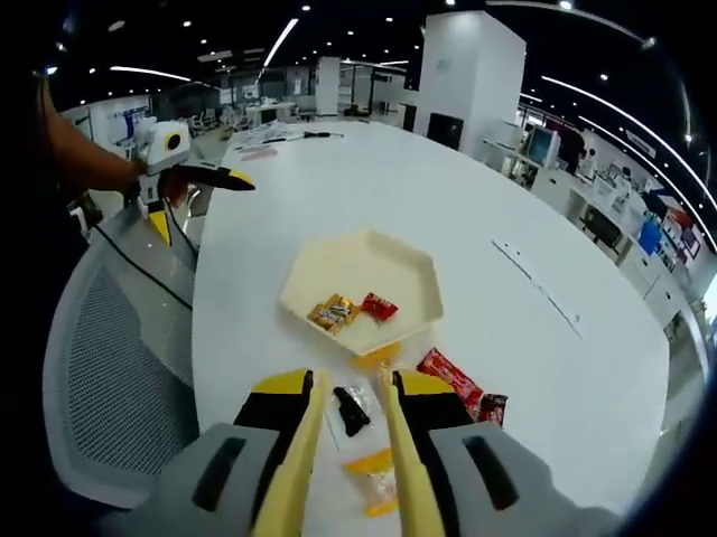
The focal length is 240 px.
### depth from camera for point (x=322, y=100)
4.85 meters

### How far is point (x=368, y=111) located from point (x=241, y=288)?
6.50 meters

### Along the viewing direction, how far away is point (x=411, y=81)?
2.68 meters

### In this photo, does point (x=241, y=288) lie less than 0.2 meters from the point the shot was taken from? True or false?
false

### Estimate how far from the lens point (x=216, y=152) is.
3.34 meters

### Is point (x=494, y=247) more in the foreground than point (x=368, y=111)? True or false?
true

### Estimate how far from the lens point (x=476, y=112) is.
2.07 meters

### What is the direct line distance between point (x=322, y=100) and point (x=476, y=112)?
4.35 meters

